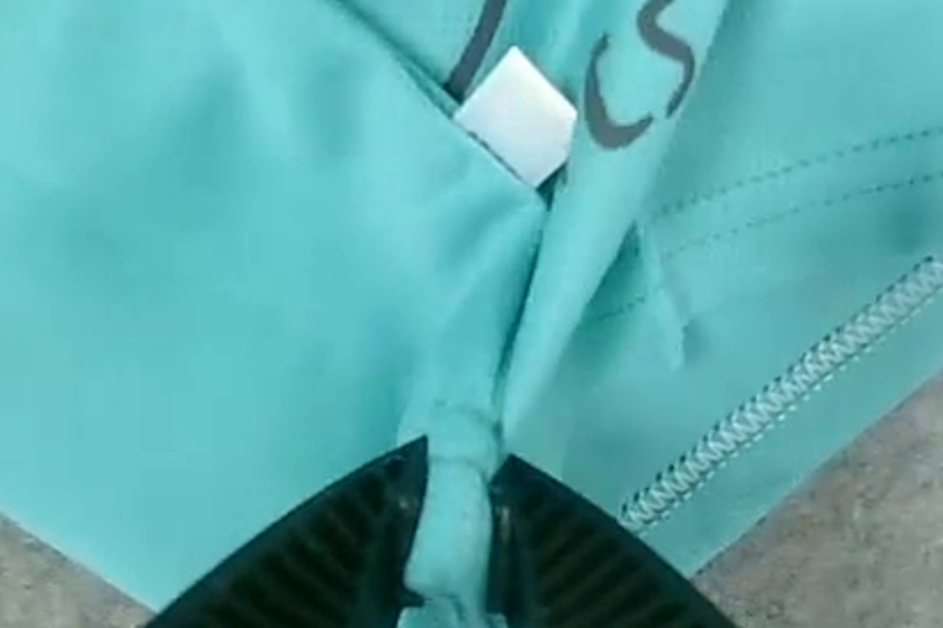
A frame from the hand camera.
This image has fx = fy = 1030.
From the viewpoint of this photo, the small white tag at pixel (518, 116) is 13.0 cm away.
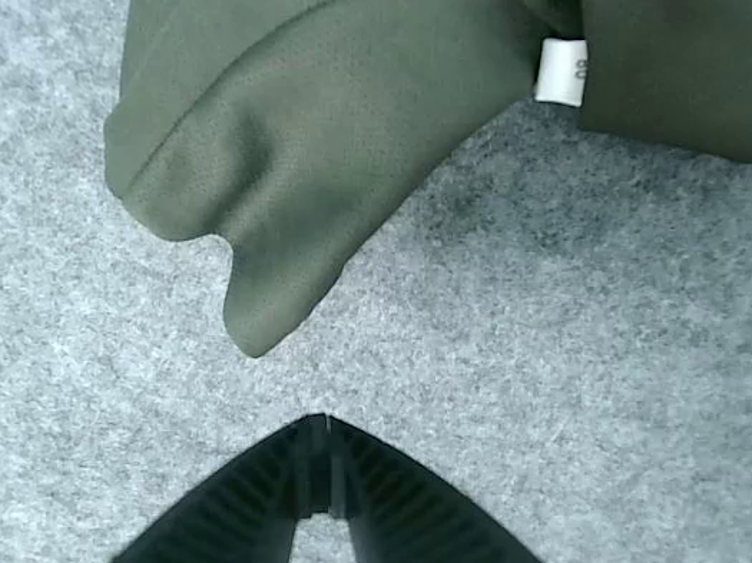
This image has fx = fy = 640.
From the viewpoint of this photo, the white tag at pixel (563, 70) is 13.6 cm away.
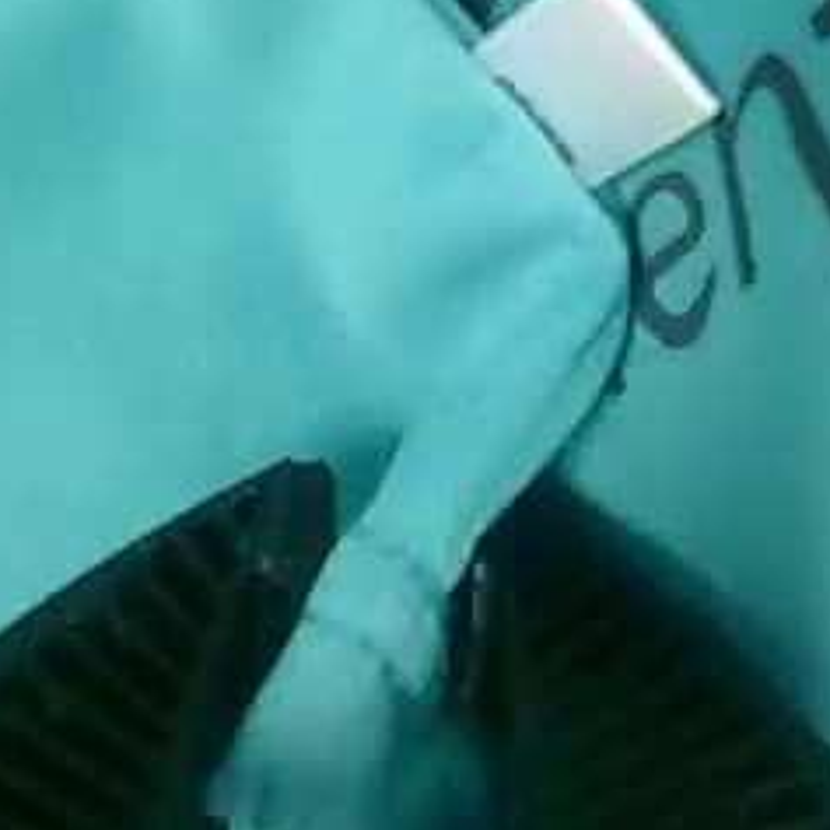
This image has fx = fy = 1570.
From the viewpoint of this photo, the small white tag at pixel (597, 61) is 12.1 cm away.
